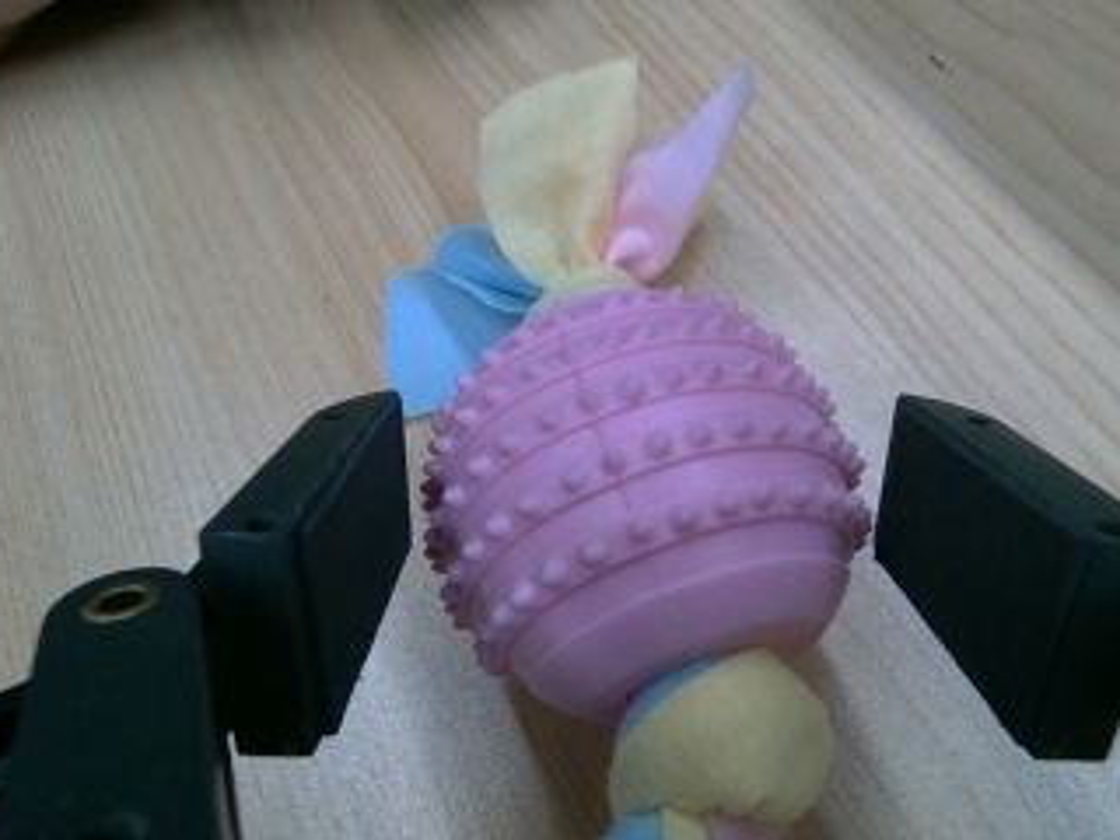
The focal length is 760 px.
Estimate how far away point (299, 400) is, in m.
0.154
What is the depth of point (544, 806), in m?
0.116
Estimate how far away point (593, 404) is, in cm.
8.0
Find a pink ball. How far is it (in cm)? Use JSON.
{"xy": [649, 512], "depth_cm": 7.5}
